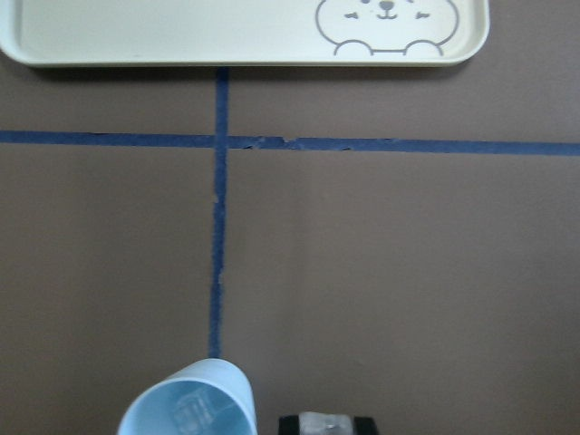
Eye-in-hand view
Question: How far is the spot at (x=549, y=249) away from the spot at (x=540, y=380) in mm? Answer in JSON.
Answer: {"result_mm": 98}

Question: How far is the spot at (x=106, y=278) away from the spot at (x=26, y=37) in mm? Answer in JSON.
Answer: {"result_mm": 201}

Question: How far is the spot at (x=291, y=173) away from the spot at (x=439, y=183) in mm? Answer in JSON.
Answer: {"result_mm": 115}

